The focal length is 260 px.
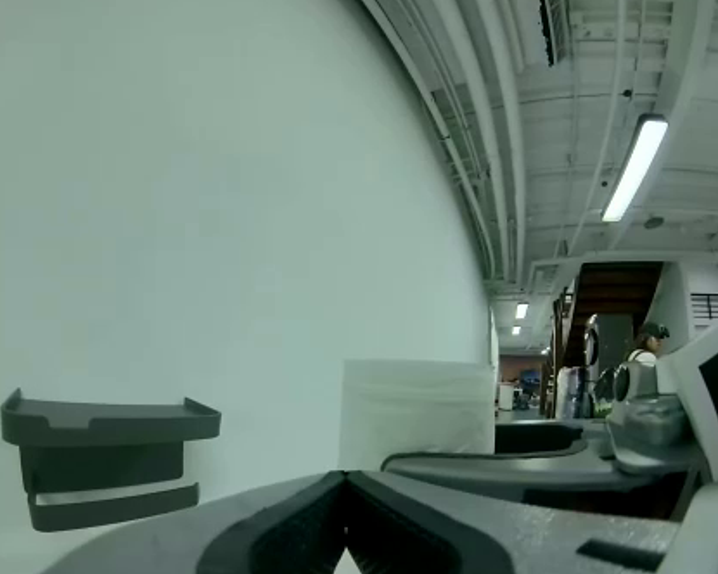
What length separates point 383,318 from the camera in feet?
2.26

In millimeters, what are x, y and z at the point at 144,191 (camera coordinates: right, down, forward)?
(-225, -116, 233)

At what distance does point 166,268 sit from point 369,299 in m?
0.46

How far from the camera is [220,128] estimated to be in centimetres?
32.6

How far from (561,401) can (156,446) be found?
4827mm

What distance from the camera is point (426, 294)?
106.7 centimetres

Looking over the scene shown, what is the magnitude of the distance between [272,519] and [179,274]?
284 millimetres

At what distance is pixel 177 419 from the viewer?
0.15 meters

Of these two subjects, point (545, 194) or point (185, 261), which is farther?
point (545, 194)

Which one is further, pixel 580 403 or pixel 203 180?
pixel 580 403

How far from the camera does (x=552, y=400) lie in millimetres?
3725

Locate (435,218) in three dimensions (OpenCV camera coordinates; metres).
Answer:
(0.382, -0.352, 1.327)

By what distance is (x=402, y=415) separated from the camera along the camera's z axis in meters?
0.10

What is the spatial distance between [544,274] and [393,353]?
12.441 ft

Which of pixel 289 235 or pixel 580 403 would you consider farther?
pixel 580 403

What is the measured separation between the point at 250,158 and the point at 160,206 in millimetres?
167

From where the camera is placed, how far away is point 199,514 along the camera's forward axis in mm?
48

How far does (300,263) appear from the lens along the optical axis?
1.431ft

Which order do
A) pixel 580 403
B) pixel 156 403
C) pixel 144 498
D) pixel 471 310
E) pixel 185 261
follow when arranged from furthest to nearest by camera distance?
pixel 580 403
pixel 471 310
pixel 185 261
pixel 156 403
pixel 144 498

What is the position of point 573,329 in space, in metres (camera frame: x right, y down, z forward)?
(3.458, 0.514, 3.571)

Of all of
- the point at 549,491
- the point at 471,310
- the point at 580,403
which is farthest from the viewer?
the point at 580,403

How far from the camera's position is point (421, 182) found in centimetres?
118.2

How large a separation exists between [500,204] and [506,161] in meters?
0.39
